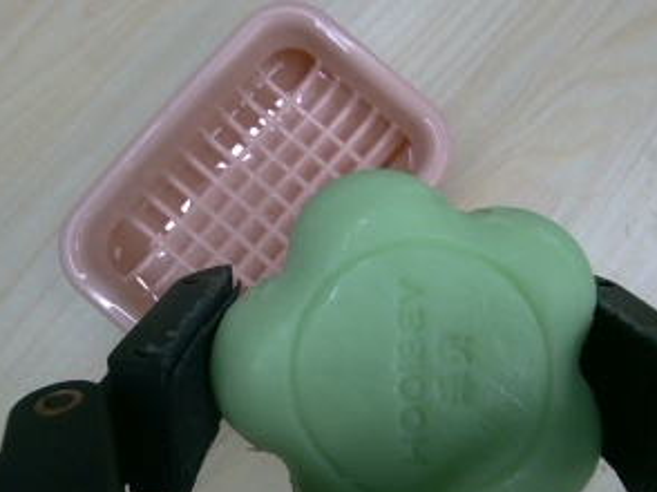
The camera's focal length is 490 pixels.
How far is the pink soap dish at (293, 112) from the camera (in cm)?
16.3
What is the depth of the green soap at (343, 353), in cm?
7.8
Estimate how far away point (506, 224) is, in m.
0.077
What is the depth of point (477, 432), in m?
0.074
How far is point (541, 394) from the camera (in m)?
0.075
